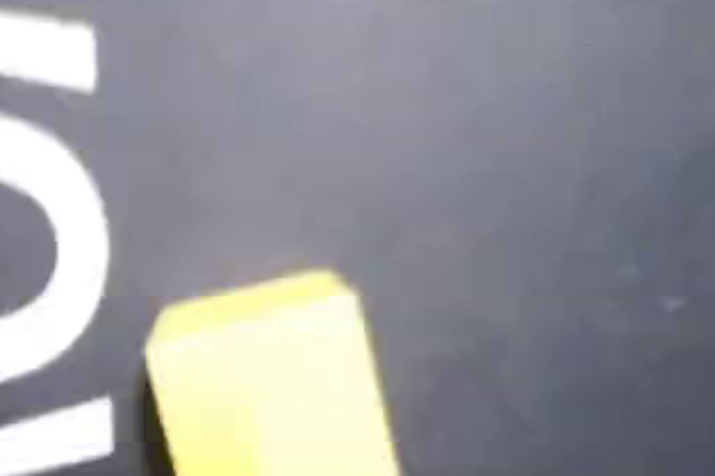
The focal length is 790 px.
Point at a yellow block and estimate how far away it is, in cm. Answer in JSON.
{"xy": [265, 381], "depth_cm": 10.5}
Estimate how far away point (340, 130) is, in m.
0.123
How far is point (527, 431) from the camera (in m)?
0.132
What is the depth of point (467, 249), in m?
0.127
